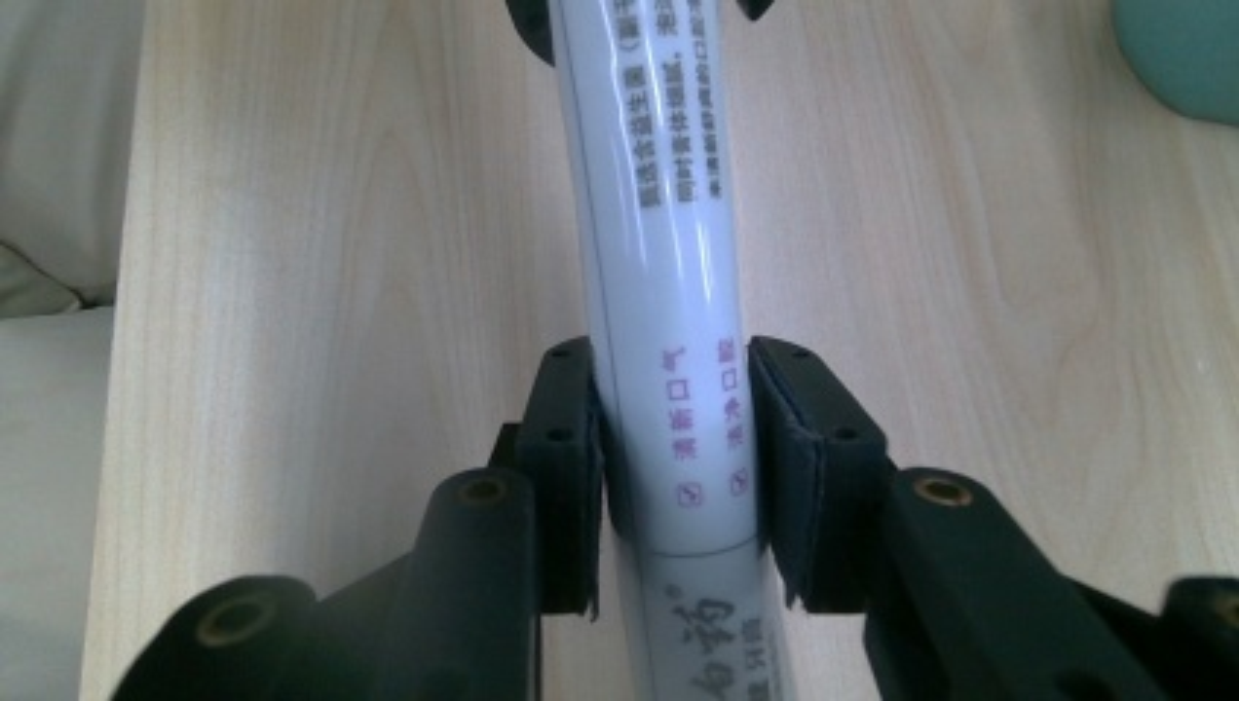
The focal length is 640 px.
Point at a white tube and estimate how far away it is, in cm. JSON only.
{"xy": [635, 45], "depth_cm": 6.8}
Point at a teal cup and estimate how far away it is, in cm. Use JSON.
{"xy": [1176, 33], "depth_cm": 16.9}
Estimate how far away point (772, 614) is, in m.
0.085
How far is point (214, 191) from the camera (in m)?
0.169
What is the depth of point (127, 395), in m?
0.156
